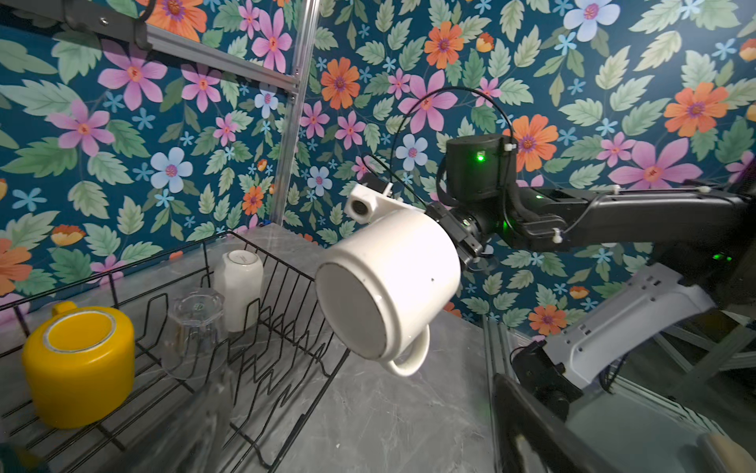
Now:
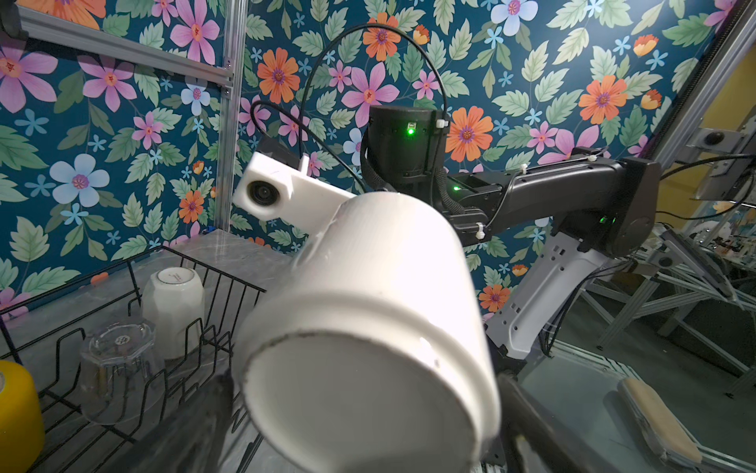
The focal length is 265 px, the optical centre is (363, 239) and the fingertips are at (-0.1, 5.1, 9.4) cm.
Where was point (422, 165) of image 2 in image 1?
[494, 183]
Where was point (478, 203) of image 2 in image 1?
[558, 211]
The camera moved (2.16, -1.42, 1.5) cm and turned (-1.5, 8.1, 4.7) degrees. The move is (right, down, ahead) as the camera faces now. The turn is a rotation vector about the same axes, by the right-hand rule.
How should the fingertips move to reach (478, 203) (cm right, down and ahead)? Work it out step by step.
In image 1: (558, 211)
Lens distortion: small, but non-square pixels can throw off triangulation
Depth ≈ 26.7 cm
Right of the camera ≈ 11.7 cm
Down from the camera ≈ -3.4 cm
Offset = (right, down, depth) − fingertips = (11.7, -3.4, 26.7) − (-0.1, 5.1, 9.4) = (11.8, -8.5, 17.3) cm
Would closing now pinch that exact spot? no
